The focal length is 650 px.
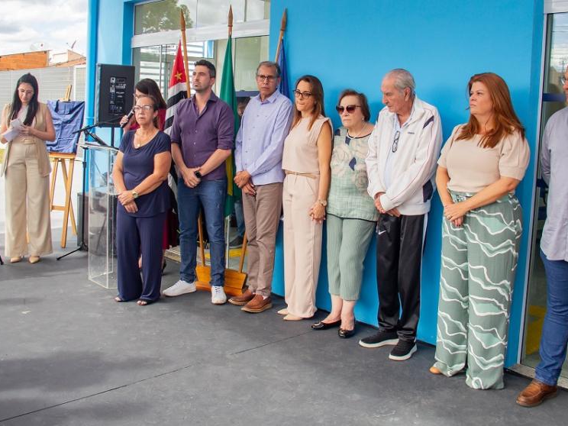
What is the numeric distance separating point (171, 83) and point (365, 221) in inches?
84.0

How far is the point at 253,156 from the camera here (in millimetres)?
4521

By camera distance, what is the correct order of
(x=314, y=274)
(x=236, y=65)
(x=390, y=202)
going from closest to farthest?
(x=390, y=202)
(x=314, y=274)
(x=236, y=65)

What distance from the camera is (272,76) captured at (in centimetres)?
440

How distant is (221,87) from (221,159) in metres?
0.75

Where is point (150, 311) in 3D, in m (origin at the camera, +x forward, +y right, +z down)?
(4.54, -0.94, 0.69)

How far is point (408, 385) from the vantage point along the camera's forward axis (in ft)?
11.1

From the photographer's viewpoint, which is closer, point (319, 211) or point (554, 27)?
point (554, 27)

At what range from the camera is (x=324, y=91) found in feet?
14.7

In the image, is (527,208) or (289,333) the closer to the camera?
(527,208)

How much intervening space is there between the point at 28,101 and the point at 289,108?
2520 millimetres

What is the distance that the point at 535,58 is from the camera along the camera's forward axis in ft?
11.1

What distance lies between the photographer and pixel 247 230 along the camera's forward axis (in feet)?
15.6

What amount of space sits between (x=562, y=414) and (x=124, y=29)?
5486 mm

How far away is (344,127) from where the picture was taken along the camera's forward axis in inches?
164

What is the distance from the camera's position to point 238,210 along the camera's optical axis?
18.9ft

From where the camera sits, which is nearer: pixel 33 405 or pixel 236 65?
pixel 33 405

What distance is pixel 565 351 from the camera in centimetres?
316

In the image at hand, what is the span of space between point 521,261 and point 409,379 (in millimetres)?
870

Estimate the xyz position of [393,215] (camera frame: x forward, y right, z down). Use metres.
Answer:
(3.76, 0.63, 0.02)

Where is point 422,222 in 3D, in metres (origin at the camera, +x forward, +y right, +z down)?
(3.69, 0.79, 0.05)

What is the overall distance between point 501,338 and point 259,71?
7.64 feet

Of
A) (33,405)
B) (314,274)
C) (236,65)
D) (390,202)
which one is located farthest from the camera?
(236,65)
